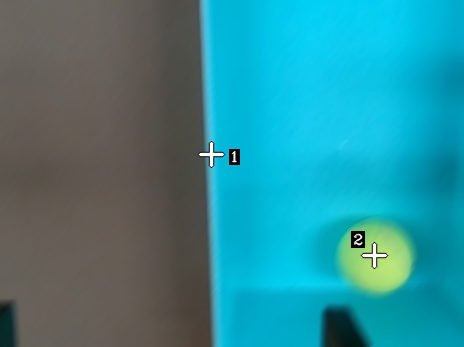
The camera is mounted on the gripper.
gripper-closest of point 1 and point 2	point 1
